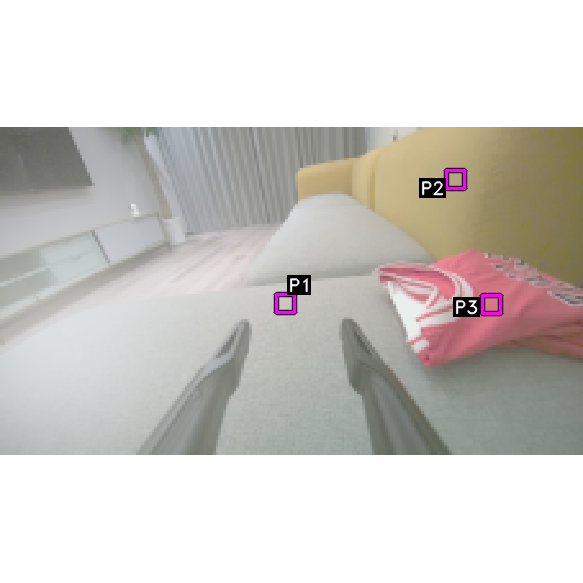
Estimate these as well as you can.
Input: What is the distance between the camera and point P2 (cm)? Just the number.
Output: 51.4
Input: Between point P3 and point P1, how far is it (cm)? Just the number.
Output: 25.7
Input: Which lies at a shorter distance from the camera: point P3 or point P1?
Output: point P3
